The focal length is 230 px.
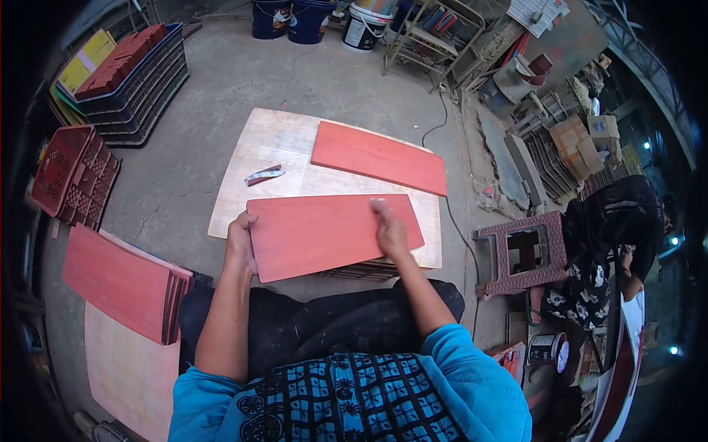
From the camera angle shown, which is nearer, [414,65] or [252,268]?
[252,268]

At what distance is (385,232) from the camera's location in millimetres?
475

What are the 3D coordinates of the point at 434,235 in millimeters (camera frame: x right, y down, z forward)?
(220, 25, 618)

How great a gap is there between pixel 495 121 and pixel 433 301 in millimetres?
1716

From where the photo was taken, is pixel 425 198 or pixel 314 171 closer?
pixel 314 171

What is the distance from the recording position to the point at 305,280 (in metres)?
0.77

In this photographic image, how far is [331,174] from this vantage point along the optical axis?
0.57m

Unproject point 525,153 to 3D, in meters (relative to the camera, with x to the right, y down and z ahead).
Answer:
(1.312, -0.569, 1.335)

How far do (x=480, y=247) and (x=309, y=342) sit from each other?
107.4cm

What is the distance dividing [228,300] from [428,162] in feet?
2.12

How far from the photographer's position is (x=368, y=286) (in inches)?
33.63

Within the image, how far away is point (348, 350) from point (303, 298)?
1.404 feet

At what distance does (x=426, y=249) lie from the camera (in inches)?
23.43

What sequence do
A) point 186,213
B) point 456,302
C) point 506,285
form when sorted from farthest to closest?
point 506,285 > point 186,213 > point 456,302

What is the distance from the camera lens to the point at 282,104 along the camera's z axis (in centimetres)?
98.3

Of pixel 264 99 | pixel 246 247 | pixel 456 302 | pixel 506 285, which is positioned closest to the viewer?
pixel 246 247

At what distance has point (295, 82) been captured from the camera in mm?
1055

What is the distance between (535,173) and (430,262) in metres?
1.44

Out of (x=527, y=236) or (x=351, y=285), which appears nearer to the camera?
(x=351, y=285)

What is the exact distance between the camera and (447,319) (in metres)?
0.38

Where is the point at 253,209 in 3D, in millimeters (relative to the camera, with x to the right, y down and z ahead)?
(-190, -32, 385)

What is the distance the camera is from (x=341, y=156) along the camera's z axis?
58.3 centimetres

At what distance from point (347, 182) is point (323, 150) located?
0.11 meters
